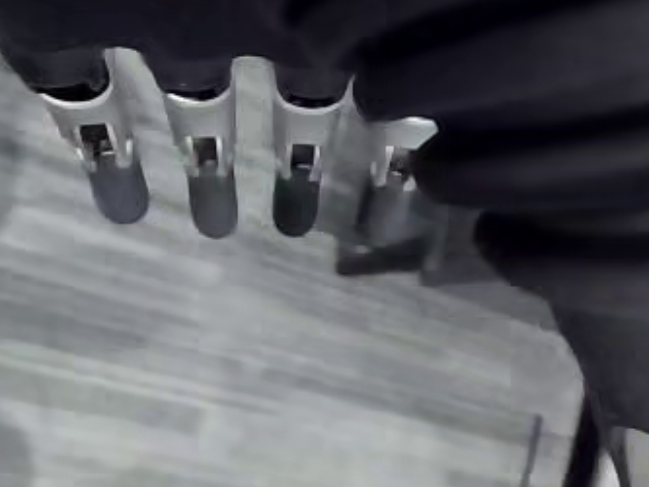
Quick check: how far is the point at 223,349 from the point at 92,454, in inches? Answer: 7.1 inches
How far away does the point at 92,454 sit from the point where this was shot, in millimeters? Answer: 580 millimeters
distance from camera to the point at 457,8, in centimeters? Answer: 5.5 centimeters
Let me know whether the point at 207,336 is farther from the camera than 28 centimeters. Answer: Yes
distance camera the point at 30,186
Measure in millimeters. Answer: 583 millimeters
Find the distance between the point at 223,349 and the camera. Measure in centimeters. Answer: 65.5 centimeters
